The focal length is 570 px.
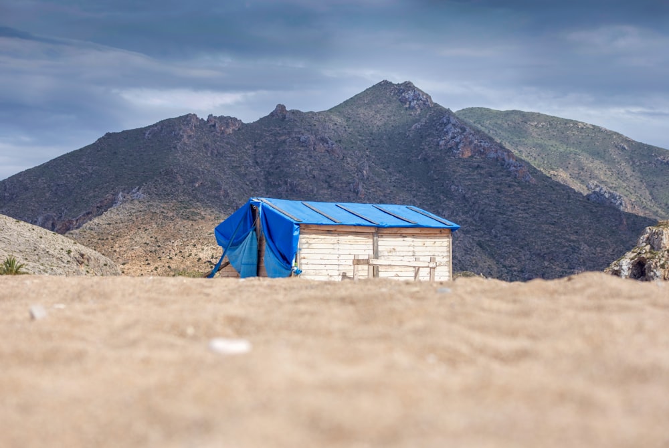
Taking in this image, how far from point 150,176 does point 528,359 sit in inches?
1795

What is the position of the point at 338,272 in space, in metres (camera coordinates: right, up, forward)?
(0.10, -1.34, 15.81)

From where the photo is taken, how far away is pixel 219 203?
4609 cm

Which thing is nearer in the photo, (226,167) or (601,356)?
(601,356)

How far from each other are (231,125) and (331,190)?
15.2 metres

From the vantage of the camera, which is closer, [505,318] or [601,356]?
[601,356]

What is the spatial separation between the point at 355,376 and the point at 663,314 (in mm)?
3411

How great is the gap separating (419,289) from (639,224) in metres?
48.6

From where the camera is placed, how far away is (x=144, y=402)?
354 centimetres

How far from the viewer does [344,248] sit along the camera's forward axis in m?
16.0

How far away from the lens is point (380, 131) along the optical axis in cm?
6738

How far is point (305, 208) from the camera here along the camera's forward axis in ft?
56.3

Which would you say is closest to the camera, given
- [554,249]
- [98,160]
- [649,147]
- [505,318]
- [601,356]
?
[601,356]

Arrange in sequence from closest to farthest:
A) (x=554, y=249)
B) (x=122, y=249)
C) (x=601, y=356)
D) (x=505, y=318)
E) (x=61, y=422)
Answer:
(x=61, y=422) < (x=601, y=356) < (x=505, y=318) < (x=122, y=249) < (x=554, y=249)

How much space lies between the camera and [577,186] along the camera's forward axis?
63000 millimetres

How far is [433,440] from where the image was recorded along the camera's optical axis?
2979 millimetres

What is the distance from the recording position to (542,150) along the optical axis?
7450 centimetres

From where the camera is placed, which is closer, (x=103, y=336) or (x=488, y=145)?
(x=103, y=336)

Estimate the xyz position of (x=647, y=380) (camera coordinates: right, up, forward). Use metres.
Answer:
(2.10, -1.05, 3.84)

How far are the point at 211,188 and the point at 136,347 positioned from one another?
44.1 metres

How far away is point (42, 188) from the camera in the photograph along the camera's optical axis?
168ft

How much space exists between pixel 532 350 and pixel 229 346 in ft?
7.71

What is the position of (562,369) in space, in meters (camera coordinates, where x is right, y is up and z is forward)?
(1.63, -1.04, 4.08)
